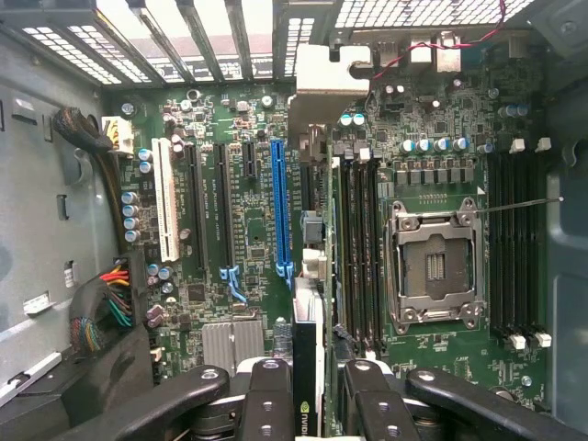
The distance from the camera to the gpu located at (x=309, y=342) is 13 cm.
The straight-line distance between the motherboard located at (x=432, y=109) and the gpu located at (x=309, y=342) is 21 cm.
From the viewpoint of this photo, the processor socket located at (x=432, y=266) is 28 cm away.
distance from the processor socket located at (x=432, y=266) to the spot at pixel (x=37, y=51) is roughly 28 cm
